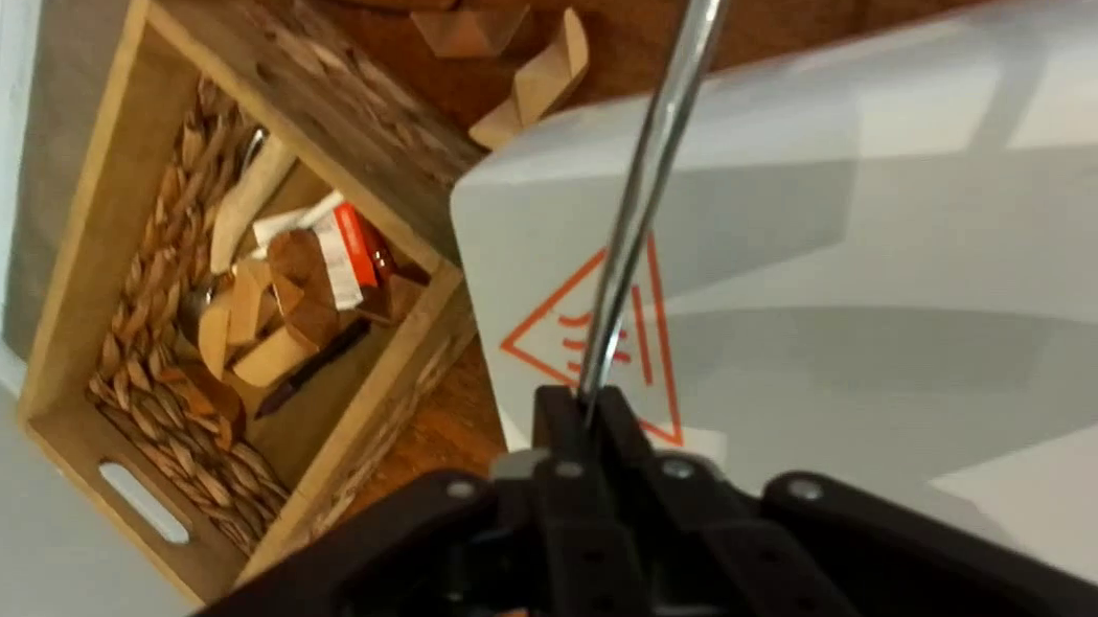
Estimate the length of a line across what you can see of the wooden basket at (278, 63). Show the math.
Physical span ≈ 33.2 cm
Edge pixels: (180, 586), (340, 34)
Span in pixels = √((340 - 180)² + (586 - 34)²) = 575 px
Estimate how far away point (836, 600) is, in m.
0.090
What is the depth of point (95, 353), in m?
0.494
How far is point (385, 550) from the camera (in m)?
0.105
